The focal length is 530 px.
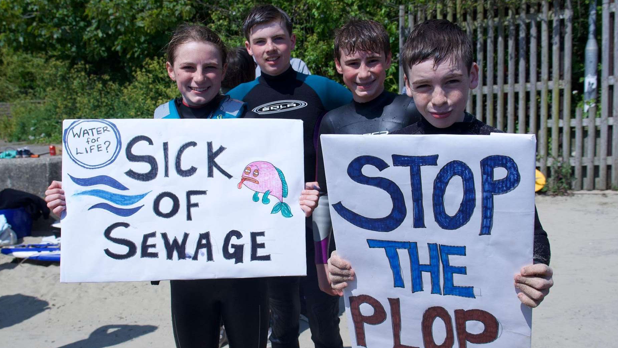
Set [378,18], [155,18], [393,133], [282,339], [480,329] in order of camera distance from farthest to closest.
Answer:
[155,18], [378,18], [282,339], [393,133], [480,329]

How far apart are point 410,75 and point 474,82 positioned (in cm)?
22

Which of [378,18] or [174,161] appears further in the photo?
[378,18]

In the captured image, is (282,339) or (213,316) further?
(282,339)

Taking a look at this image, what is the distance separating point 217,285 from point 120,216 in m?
0.50

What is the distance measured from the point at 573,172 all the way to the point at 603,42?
5.18ft

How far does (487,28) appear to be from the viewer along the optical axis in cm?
687

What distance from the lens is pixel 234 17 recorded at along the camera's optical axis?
9.64 metres

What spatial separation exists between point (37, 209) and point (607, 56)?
688 centimetres

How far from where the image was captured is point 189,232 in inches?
85.6

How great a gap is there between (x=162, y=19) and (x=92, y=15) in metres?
1.92

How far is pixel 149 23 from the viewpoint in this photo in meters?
10.6

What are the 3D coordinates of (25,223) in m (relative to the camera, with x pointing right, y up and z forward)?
(-3.19, -0.55, 5.99)

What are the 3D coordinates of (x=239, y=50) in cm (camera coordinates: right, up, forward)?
(-52, 92, 395)

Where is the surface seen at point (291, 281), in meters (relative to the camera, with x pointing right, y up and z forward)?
(-0.09, -0.55, 2.72)

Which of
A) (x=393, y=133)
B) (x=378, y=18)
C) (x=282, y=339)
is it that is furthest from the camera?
(x=378, y=18)

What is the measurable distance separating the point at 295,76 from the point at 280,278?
1.06m

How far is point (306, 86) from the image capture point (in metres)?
2.77

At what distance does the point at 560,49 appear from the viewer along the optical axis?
6.40 metres

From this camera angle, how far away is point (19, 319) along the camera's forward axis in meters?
4.28

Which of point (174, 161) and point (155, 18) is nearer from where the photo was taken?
point (174, 161)

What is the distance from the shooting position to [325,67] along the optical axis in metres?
9.01

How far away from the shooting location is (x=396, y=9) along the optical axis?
802 centimetres
